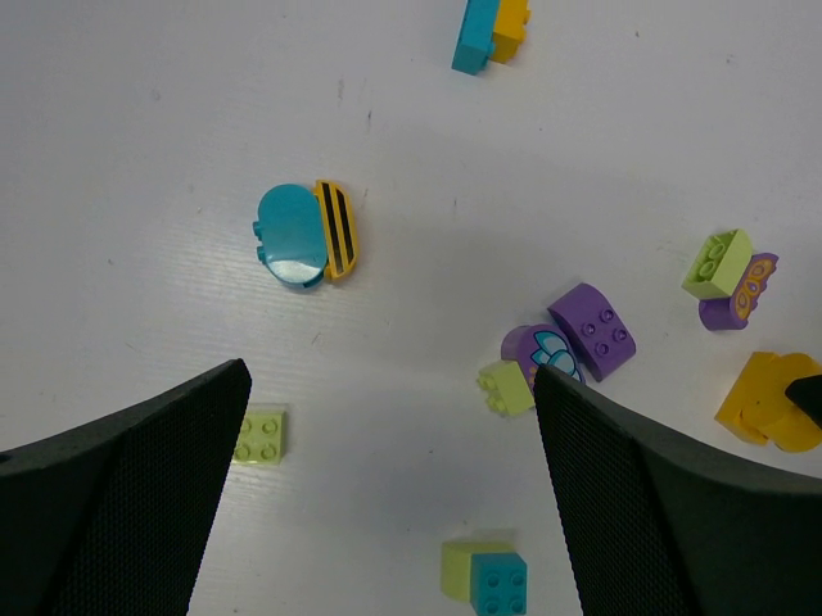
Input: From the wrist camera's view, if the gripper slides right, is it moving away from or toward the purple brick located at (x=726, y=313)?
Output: Toward.
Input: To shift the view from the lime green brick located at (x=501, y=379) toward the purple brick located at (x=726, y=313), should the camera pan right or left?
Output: Right.
